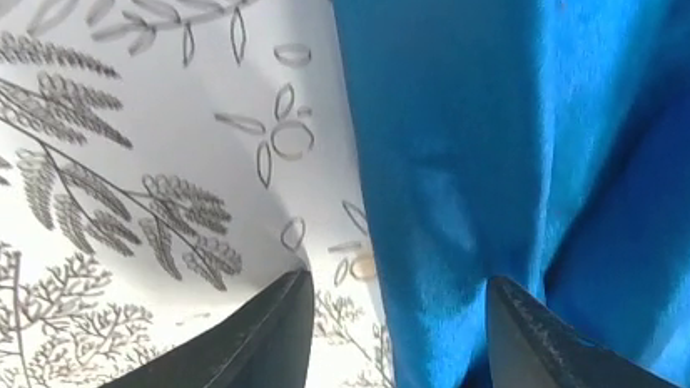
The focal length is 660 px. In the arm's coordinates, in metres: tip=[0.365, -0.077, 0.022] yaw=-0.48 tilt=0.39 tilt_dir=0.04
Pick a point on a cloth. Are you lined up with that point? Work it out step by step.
Cloth: at (642, 29)
Going straight down, the gripper lands at: (394, 287)
Gap right in the picture ≈ 0.051 m
Gap up in the picture ≈ 0.056 m
Picture right, in the arm's axes = (cos(yaw), sin(yaw)) = (cos(-0.48), sin(-0.48)) = (0.887, -0.462)
Picture up, in the arm's axes = (-sin(yaw), cos(yaw)) = (0.462, 0.887)
Move = gap right * picture right + gap up * picture up = 0.051 * (0.887, -0.462) + 0.056 * (0.462, 0.887) = (0.071, 0.026) m
New position = tip + move = (0.365, -0.077) + (0.071, 0.026) = (0.436, -0.051) m
Distance to move = sqrt(0.071^2 + 0.026^2) = 0.076 m
Lined up (within 0.02 m)? 0.076 >= 0.02, so no
